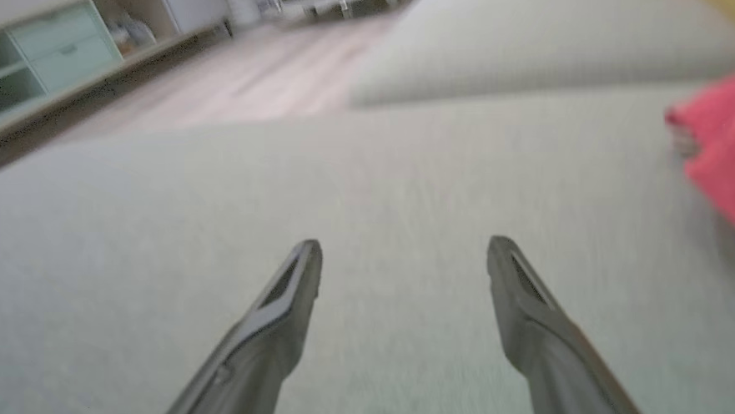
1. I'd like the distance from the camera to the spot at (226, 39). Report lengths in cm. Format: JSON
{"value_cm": 300.7}
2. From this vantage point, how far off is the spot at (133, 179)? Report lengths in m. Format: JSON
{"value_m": 0.378}
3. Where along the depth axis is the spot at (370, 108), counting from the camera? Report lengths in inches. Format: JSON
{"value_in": 23.0}
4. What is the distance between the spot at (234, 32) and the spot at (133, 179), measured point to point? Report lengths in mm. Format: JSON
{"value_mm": 3155}
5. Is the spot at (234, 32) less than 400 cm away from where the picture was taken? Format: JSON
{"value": true}
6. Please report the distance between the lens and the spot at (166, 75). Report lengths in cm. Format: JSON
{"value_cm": 247.4}
